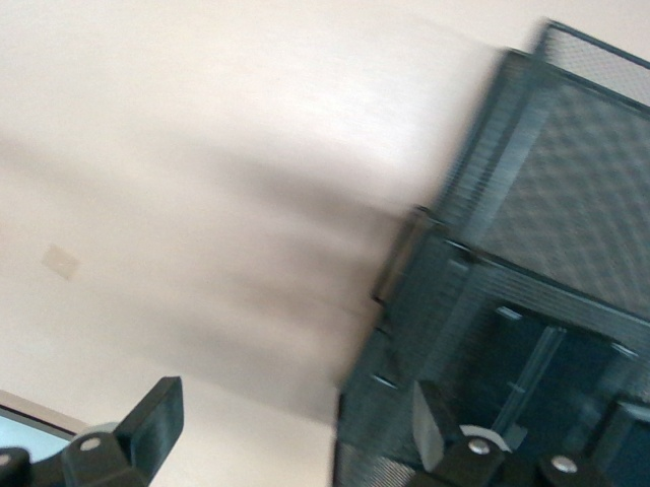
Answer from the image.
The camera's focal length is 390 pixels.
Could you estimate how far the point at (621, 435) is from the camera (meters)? 0.225 meters
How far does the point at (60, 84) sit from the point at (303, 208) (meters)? 0.221 meters
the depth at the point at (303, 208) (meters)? 0.332 meters
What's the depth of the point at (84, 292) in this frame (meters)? 0.360 meters
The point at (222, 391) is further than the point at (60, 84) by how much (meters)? 0.064 meters
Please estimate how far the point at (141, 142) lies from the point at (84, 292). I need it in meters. 0.151 meters
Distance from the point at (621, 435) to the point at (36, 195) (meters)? 0.465 meters
